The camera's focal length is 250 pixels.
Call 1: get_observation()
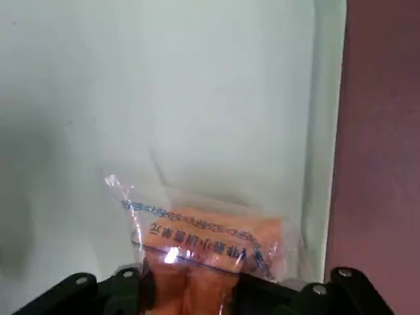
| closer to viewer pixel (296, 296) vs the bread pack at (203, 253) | pixel (296, 296) |
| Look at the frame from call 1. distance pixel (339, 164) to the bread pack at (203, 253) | 11 cm |
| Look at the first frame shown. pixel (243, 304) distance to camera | 8 cm |
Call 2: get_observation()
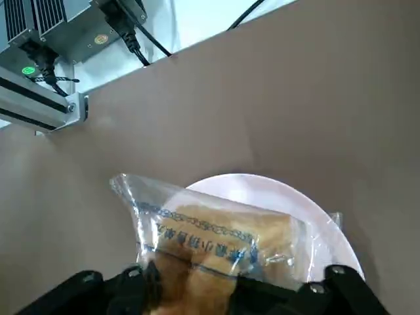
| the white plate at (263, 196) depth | 21 cm |
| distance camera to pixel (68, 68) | 34 cm |
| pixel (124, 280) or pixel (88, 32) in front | pixel (124, 280) |
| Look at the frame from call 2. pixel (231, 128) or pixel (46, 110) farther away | pixel (46, 110) |
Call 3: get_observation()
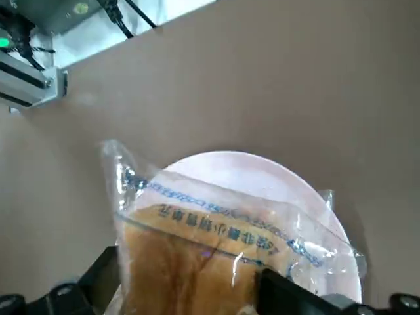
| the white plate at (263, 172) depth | 19 cm |
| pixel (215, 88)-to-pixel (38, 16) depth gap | 5 cm |
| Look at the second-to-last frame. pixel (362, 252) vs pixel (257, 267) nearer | pixel (257, 267) |
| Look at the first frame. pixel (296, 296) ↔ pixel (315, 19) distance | 15 cm |
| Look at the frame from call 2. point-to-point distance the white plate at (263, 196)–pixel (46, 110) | 26 cm |
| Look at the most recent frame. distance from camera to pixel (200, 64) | 24 cm |
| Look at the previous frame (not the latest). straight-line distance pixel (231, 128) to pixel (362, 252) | 15 cm |
